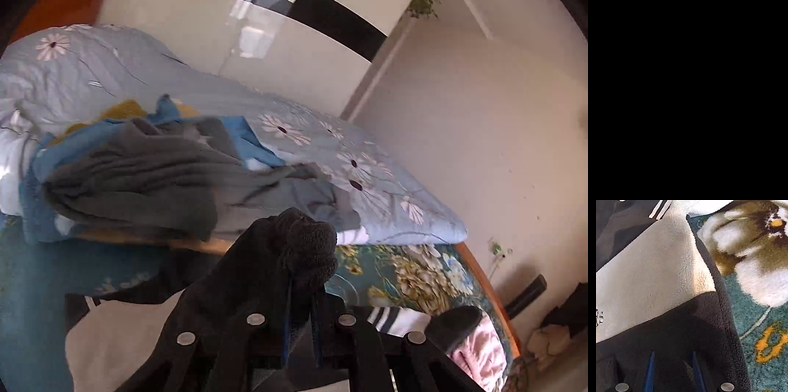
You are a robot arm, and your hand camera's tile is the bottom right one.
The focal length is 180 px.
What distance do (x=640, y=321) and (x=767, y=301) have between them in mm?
109

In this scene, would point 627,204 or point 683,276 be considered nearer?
point 683,276

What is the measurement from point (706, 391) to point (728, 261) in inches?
4.15

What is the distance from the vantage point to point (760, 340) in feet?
0.359

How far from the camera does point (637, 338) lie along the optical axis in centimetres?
14.5

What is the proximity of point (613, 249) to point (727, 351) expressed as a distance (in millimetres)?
220

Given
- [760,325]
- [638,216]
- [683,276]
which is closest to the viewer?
[760,325]

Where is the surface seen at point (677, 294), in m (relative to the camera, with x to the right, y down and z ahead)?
(-0.012, -0.001, 0.140)

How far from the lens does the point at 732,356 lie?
0.105 meters

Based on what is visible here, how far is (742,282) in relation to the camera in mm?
132

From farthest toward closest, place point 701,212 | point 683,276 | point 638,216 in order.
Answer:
point 638,216 > point 701,212 > point 683,276

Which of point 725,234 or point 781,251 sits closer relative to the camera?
point 781,251

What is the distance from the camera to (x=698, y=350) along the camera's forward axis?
0.375ft

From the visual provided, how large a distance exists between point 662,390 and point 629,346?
0.054 metres

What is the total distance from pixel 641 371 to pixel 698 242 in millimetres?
113

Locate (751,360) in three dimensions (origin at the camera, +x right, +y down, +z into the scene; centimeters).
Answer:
(4.1, 4.2, 10.7)

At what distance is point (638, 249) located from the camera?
0.198 m

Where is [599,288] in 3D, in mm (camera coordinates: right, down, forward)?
(-129, -13, 222)

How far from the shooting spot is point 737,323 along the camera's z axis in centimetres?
12.2

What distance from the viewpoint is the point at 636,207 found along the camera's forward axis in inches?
10.20

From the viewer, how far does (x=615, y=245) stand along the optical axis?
24.1cm

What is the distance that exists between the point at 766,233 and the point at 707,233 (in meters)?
0.061

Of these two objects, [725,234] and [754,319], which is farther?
[725,234]
